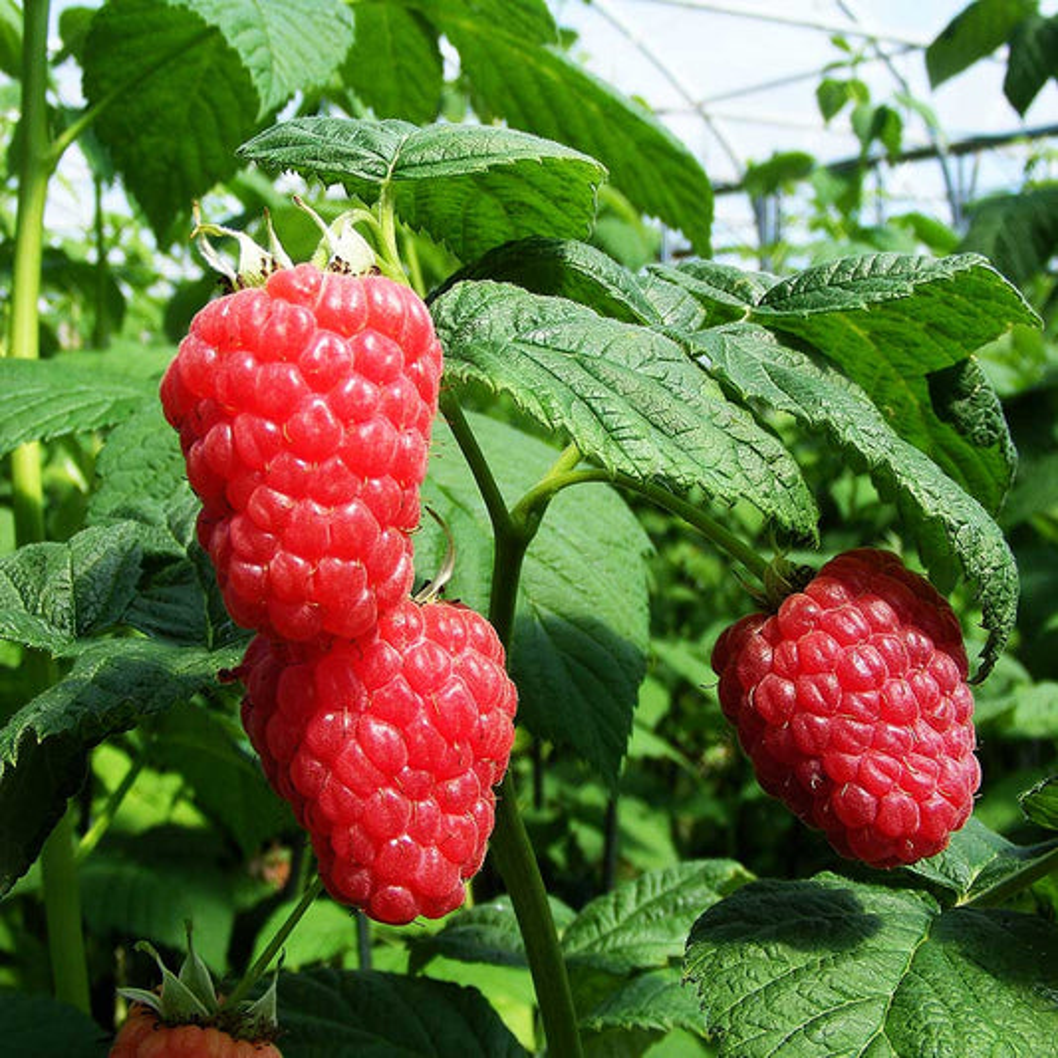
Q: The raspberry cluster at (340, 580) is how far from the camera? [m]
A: Approximately 0.164m.
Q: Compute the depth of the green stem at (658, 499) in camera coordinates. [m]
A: Its depth is about 0.202m.
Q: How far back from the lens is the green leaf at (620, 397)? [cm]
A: 18.0cm, roughly.
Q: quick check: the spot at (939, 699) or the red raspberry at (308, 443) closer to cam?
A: That's the red raspberry at (308, 443).
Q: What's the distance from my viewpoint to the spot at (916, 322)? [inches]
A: Maybe 8.7in.
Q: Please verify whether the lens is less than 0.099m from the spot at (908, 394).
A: No.
